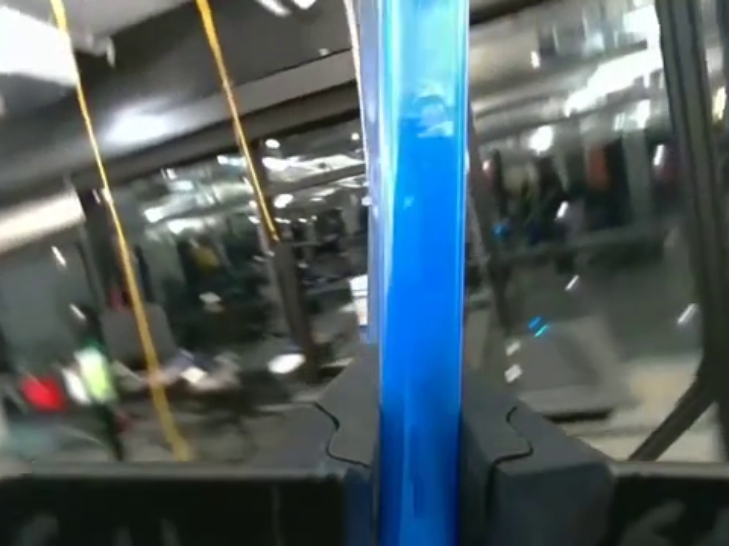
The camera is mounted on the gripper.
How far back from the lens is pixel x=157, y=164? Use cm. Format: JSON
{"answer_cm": 356.2}

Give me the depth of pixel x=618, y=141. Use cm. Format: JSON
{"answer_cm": 332.6}

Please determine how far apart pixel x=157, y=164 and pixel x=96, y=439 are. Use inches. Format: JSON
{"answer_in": 86.1}

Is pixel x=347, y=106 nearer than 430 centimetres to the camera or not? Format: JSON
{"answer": true}

